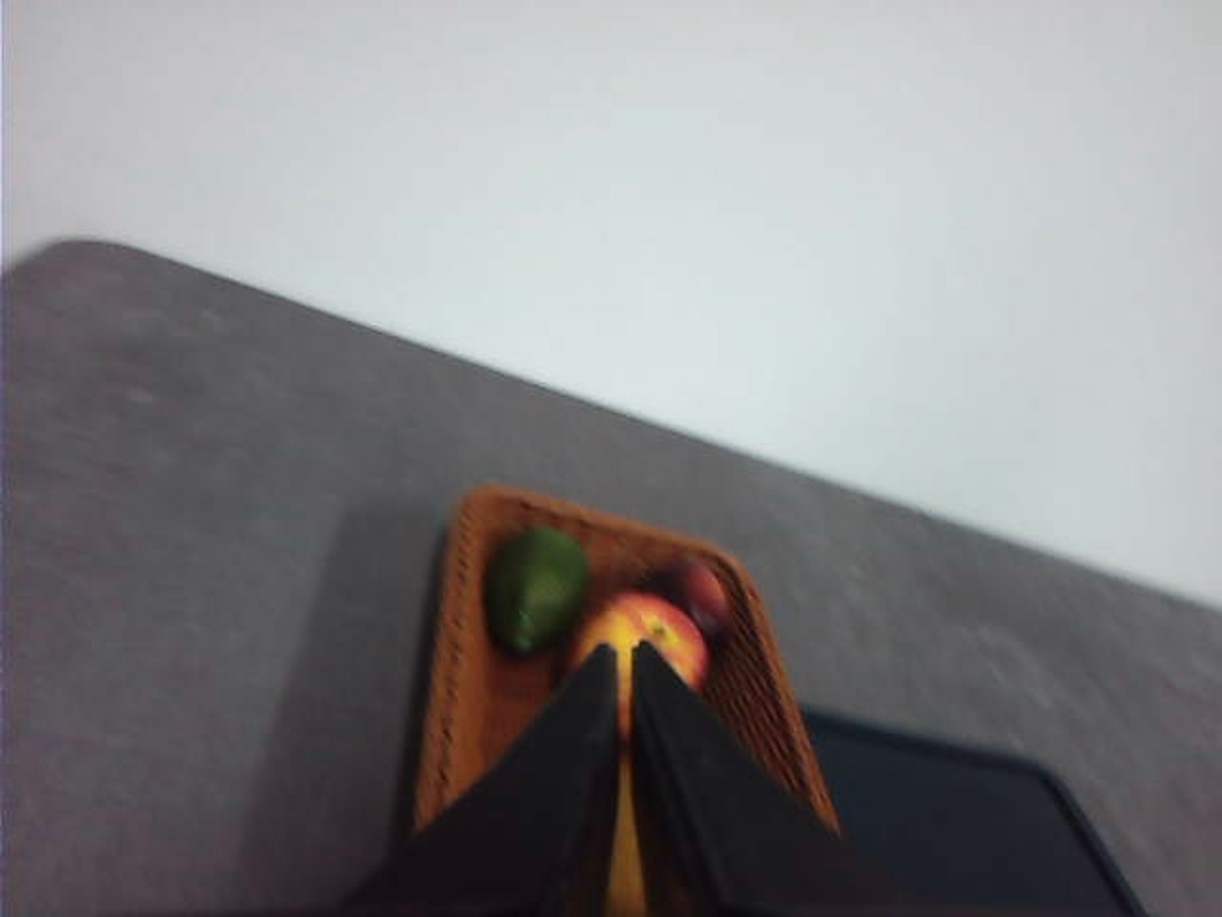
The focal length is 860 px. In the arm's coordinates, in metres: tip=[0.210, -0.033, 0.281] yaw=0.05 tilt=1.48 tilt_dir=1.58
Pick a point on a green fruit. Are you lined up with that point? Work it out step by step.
Green fruit: at (533, 589)
Spot straight below the gripper: below the picture
Gap right in the picture ~ 0.021 m
Gap up in the picture ~ 0.283 m
Picture right, in the arm's axes = (cos(yaw), sin(yaw)) = (cos(0.05), sin(0.05)) = (0.999, 0.050)
Picture up, in the arm's axes = (-sin(yaw), cos(yaw)) = (-0.050, 0.999)
Move = gap right * picture right + gap up * picture up = 0.021 * (0.999, 0.050) + 0.283 * (-0.050, 0.999) = (0.007, 0.284) m
Goal = tip + move = (0.210, -0.033) + (0.007, 0.284) = (0.217, 0.251) m
Distance to move = sqrt(0.007**2 + 0.284**2) = 0.284 m
Lined up (within 0.02 m)? 0.284 >= 0.02, so no
